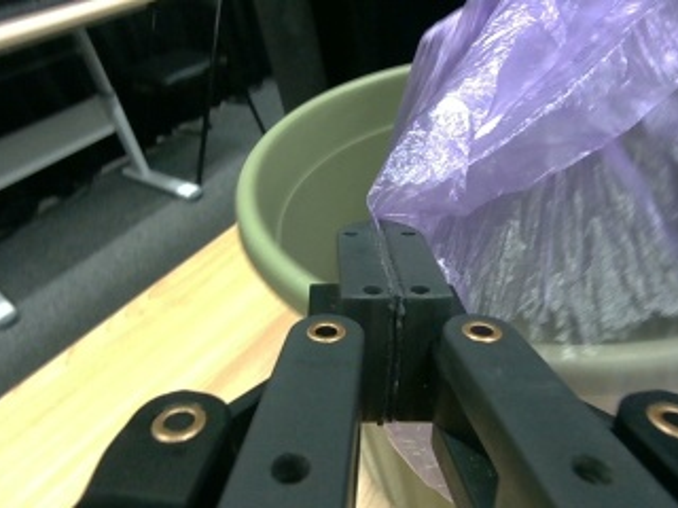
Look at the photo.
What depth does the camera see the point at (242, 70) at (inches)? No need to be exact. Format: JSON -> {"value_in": 89}
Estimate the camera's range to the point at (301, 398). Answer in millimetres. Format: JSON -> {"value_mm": 60}
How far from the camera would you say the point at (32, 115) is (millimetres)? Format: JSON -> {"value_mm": 1752}
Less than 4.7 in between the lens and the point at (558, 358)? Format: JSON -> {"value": true}
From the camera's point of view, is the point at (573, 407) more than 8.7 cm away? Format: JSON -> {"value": false}
